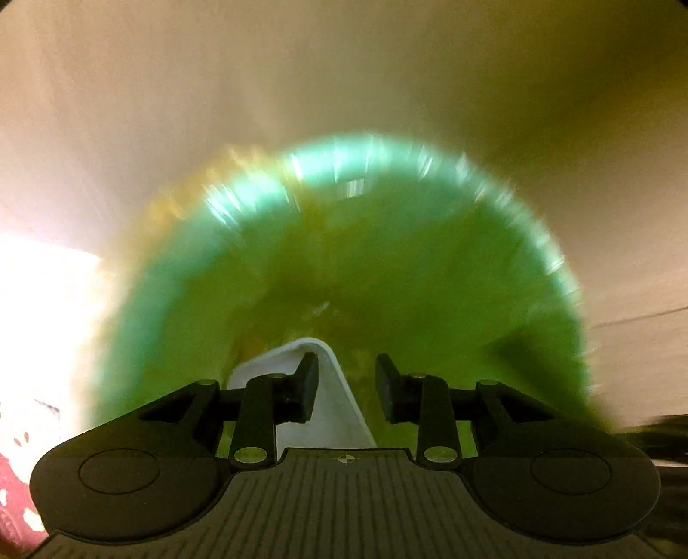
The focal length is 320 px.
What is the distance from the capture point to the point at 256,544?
3.7 centimetres

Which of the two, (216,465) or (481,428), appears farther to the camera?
(481,428)

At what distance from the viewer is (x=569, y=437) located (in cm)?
5.6

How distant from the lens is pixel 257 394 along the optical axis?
86 mm

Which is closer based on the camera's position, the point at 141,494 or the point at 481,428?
the point at 141,494

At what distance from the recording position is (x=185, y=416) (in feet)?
0.227

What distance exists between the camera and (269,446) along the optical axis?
6.4cm

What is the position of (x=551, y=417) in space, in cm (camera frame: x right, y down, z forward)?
(5.4, 3.5, 6.6)

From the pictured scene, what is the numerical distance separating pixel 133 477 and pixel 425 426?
68mm

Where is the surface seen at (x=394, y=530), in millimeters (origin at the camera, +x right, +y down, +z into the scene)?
(8, 41, 41)

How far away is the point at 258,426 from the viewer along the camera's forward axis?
7.1cm

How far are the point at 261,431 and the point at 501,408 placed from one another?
0.206ft

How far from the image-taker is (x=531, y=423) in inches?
2.52

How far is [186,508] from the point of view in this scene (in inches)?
1.63

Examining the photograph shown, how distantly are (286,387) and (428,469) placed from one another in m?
0.053

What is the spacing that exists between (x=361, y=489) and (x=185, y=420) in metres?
0.046

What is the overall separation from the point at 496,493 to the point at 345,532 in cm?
2.8

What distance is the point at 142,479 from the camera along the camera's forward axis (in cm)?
4.5

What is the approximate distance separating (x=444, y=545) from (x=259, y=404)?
0.195ft

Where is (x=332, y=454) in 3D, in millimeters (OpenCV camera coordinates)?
(-3, 36, 62)
